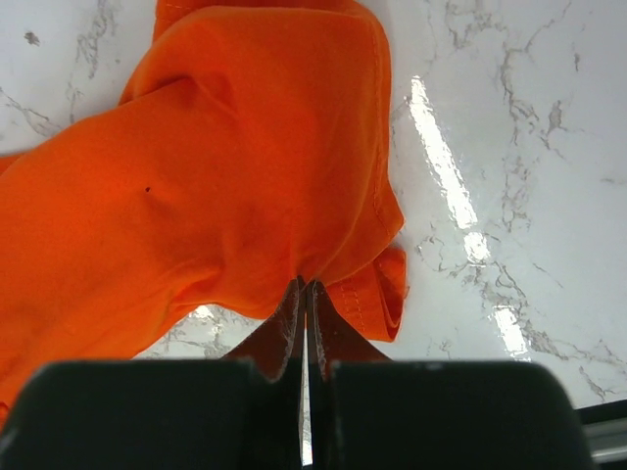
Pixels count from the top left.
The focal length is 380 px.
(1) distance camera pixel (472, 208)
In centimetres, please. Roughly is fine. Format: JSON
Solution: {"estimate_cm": 18}
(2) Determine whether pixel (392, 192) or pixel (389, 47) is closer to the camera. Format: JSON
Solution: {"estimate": "pixel (389, 47)"}
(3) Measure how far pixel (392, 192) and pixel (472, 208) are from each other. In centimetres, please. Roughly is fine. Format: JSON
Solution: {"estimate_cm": 4}
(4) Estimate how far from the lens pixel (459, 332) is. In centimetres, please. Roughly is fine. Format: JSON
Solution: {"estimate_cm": 21}
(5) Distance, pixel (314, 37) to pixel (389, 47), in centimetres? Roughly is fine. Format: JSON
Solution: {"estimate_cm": 3}
